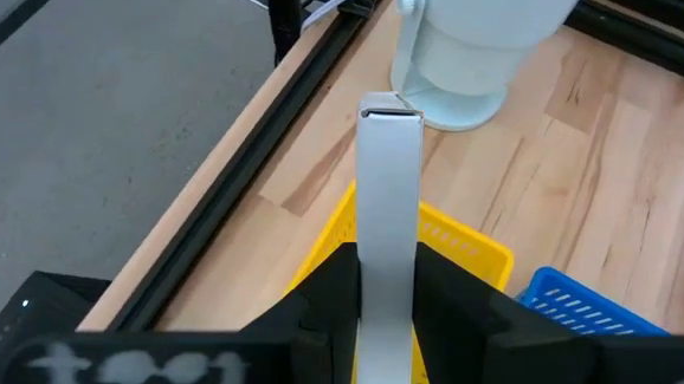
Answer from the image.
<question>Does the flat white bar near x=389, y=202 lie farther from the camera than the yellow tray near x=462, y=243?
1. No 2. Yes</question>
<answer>1</answer>
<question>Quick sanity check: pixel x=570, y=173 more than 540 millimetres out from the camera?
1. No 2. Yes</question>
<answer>1</answer>
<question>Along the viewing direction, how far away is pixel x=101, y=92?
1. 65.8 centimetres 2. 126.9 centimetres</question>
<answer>2</answer>
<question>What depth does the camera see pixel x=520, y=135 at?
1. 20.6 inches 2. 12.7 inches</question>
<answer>2</answer>
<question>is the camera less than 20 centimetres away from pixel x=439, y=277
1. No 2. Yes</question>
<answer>2</answer>
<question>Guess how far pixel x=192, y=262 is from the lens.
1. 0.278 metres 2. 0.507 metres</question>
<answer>1</answer>
